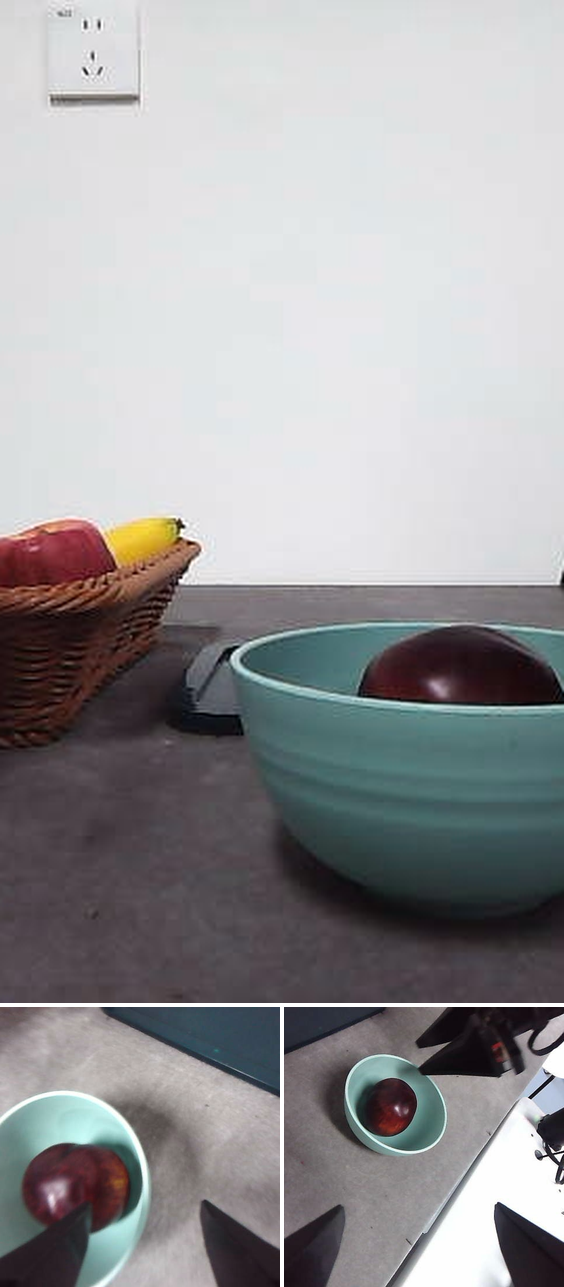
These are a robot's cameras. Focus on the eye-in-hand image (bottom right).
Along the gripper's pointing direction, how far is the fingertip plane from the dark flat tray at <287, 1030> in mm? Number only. 231
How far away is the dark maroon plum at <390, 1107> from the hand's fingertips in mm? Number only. 177
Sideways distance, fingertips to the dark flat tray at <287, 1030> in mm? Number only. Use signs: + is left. 155
